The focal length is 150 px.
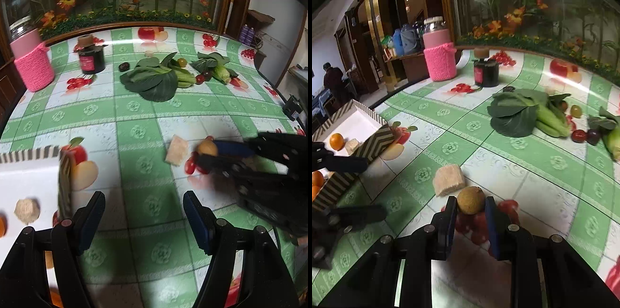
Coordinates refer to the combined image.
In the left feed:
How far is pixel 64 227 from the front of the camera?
6.3 centimetres

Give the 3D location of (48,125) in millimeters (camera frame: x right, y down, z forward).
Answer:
(-167, -47, 186)

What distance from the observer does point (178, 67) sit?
25.1 centimetres

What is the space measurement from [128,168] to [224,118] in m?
0.182

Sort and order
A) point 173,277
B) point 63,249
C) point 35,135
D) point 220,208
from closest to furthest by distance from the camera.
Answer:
point 63,249 < point 173,277 < point 220,208 < point 35,135

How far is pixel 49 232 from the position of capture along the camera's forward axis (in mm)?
61

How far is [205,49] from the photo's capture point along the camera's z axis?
1.211ft

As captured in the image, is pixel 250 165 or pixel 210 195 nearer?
pixel 210 195

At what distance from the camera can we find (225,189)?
0.163 m

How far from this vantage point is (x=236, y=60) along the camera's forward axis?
39.4 centimetres

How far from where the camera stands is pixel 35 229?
0.106 m

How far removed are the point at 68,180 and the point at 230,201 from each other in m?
0.191

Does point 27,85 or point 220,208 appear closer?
point 220,208

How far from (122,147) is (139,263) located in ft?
0.443

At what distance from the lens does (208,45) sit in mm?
363

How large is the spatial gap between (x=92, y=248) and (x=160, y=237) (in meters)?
0.071

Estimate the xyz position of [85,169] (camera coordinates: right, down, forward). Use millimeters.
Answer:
(-80, 19, 158)
